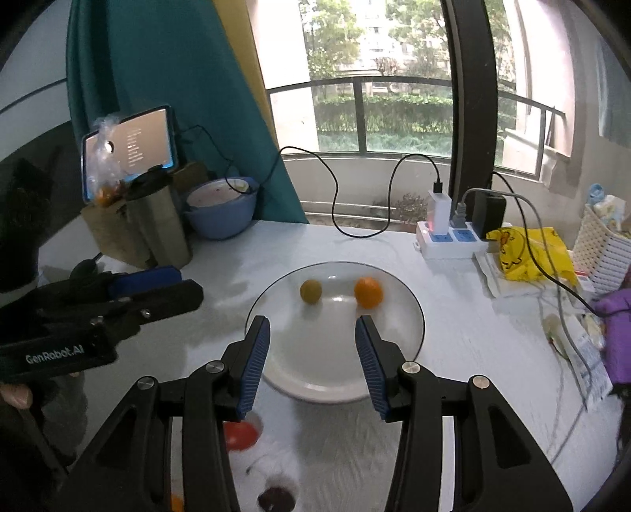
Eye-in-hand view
- How far away from the viewer does the white plate near <398, 335> sit?
- I'd say 22.4 cm.
- what is distance of point <411, 336> to the camera
- I'd say 20.9 cm.
- camera to point <307, 187> distance pls
- That's 198.5 cm.
- Find the distance between point <108, 285> and the camera.
- Point <108, 285> sits about 13.0 cm away.
- Which is nearest the camera out of point <153, 387> and point <489, 142>?
- That would be point <153, 387>.
